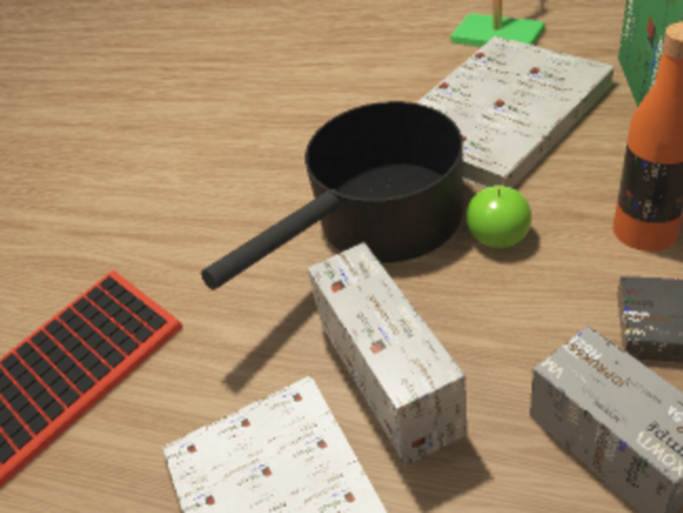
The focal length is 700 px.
Quick one: depth of the book near <515, 106> in cm? 88.4cm.
How far does the spot at pixel <236, 371> lie from the point of view of this shot in cm? 70.4cm.
Which object has the greater depth, the spot at pixel <406, 329> or the spot at pixel <654, 19>? The spot at pixel <654, 19>.
How far is the spot at pixel <406, 329> away from the spot at pixel <654, 19> in cm? 47.9cm.
Given the spot at pixel <593, 188> and the spot at pixel <349, 270>, return the one farther from the camera. The spot at pixel <593, 188>.
Quick check: how far is the book near <515, 106> from the spot at pixel <17, 175> in cm? 70.1cm.
